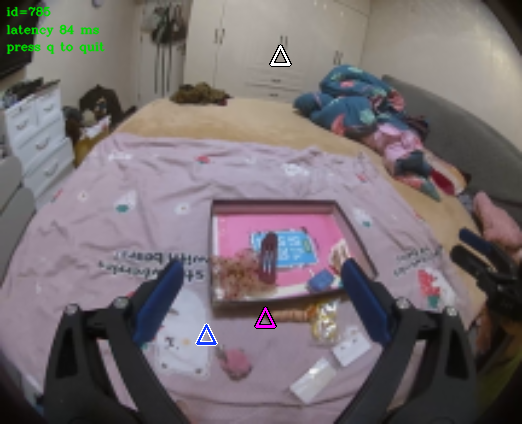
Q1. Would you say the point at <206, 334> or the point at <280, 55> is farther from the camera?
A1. the point at <280, 55>

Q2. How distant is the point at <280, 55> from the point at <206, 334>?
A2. 109.5 inches

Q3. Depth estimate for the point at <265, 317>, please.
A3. 11.0 inches

